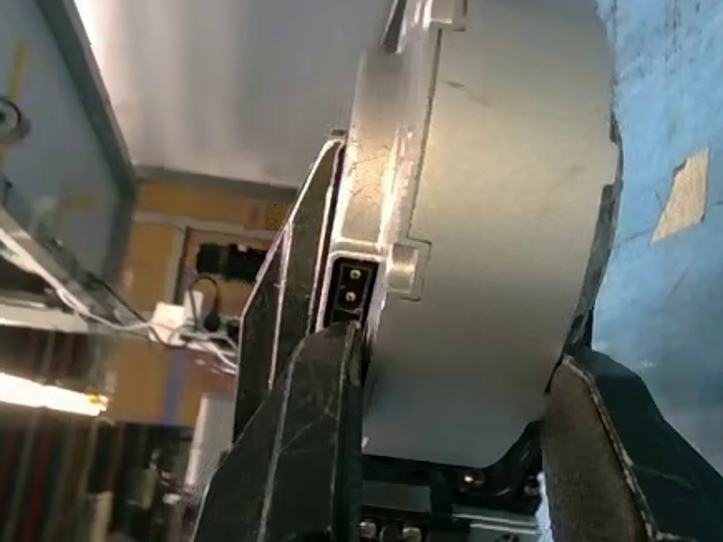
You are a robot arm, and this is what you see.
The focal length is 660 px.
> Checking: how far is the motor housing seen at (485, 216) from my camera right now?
around 8.0cm
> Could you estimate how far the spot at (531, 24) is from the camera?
around 8.7cm
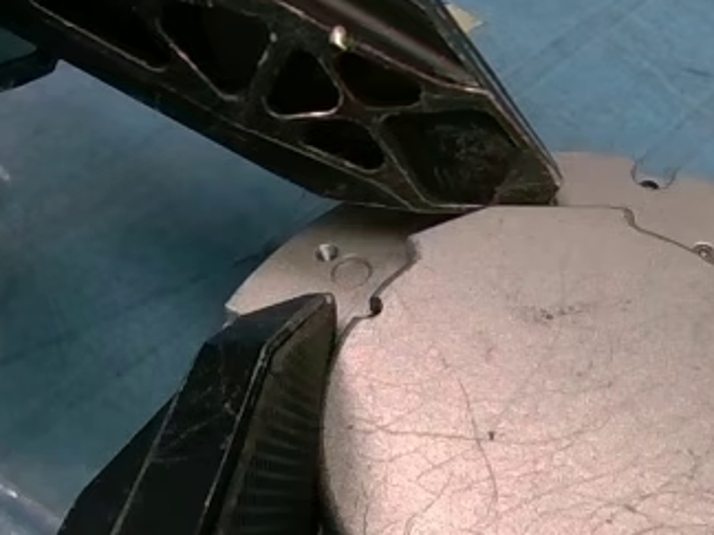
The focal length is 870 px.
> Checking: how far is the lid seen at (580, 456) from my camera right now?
around 8.6cm
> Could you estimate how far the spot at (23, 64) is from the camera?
around 12.3cm
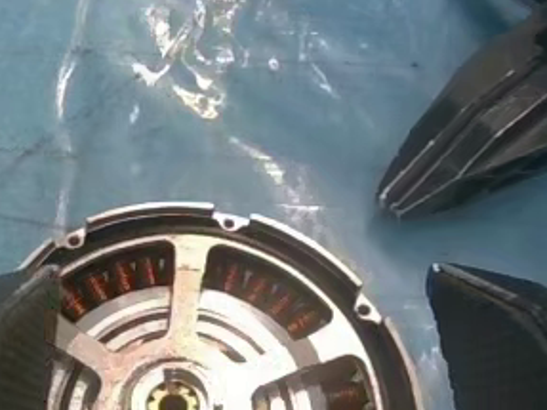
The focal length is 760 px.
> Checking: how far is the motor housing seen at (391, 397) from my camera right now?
around 14.2cm
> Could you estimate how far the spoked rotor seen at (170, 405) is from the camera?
around 13.7cm
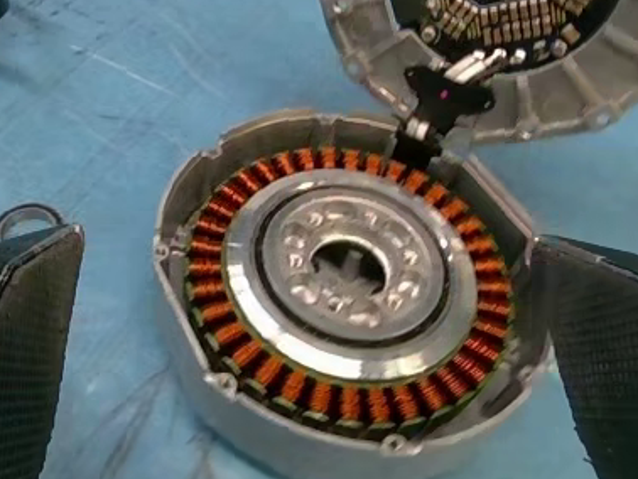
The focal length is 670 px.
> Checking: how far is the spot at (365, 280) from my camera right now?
around 16.2cm
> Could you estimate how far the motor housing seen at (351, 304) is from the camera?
around 15.3cm
